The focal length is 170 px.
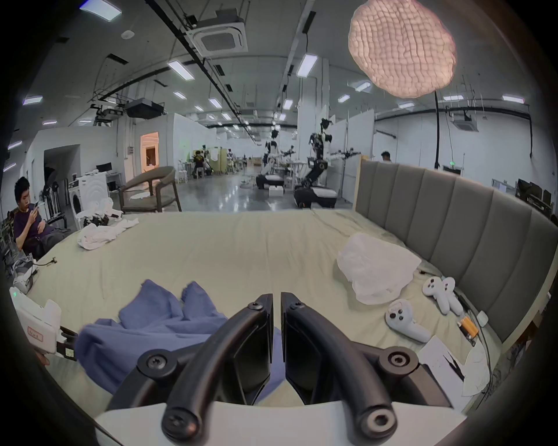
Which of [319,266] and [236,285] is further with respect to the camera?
[319,266]

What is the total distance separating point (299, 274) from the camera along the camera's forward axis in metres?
0.45

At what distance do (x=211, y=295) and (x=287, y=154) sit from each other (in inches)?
154.13

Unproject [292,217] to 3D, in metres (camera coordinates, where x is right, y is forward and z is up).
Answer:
(0.071, 0.875, 0.029)

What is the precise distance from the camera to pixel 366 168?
87.7cm

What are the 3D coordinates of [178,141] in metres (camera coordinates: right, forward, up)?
(-4.236, 5.535, 3.449)

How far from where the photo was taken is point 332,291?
0.39 m

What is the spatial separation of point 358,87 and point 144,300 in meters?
8.63

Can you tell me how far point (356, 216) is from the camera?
3.010 ft

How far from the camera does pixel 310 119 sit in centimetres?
512.5

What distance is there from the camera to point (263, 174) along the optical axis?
4.04m

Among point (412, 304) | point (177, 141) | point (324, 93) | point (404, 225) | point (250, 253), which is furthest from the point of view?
point (177, 141)

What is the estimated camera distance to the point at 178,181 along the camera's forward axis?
534.2cm

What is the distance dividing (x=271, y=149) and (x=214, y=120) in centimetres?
513.0

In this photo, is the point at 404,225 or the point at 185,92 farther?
the point at 185,92

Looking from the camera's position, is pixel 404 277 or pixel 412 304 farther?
pixel 404 277

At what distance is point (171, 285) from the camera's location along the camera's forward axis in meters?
0.36

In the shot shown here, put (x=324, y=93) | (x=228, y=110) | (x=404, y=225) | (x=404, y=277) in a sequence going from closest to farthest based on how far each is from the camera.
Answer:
(x=404, y=277)
(x=404, y=225)
(x=324, y=93)
(x=228, y=110)

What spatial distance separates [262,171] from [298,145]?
2.39m

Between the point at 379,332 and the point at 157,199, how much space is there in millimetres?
1597

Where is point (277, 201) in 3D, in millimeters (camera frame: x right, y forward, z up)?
(-30, 3108, 423)

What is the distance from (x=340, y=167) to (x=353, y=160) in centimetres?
54.4

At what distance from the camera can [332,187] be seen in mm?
3837
